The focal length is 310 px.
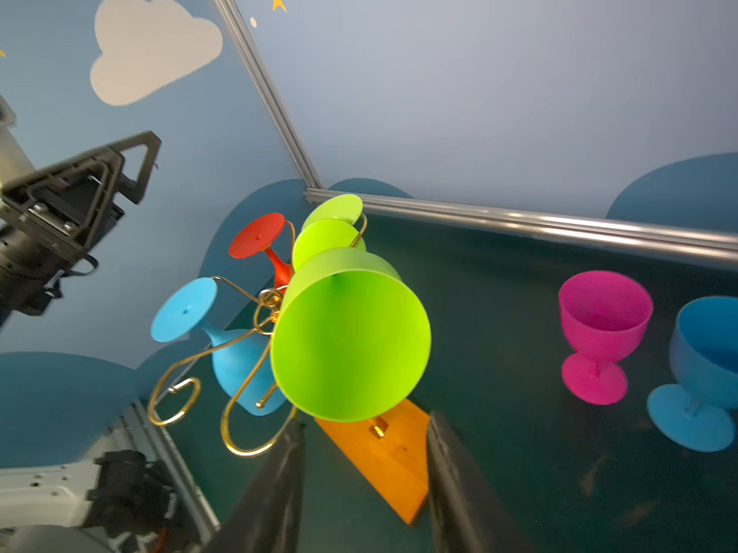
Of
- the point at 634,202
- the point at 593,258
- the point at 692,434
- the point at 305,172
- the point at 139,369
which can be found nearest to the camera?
the point at 692,434

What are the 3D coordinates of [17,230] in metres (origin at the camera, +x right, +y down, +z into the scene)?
(-0.317, -0.038, 0.267)

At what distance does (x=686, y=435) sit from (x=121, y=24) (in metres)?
1.119

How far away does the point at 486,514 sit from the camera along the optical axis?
7.1cm

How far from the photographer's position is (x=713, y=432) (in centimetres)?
39.0

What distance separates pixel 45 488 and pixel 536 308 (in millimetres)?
784

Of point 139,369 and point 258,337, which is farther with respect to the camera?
point 139,369

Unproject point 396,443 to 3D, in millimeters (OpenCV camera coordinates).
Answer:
(42, 234, 489)

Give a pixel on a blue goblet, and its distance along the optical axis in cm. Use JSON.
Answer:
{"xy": [729, 354], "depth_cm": 34.8}

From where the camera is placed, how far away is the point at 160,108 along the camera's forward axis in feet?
2.185

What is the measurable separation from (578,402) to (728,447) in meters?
0.141

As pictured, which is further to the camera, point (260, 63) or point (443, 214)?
point (260, 63)

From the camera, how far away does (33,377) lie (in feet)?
2.055

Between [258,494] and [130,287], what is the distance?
0.836 meters

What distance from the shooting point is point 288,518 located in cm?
8.6

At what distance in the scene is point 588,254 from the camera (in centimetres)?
59.5

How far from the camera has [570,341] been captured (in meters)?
0.397

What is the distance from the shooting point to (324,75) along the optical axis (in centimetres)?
69.1

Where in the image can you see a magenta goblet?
(603, 325)
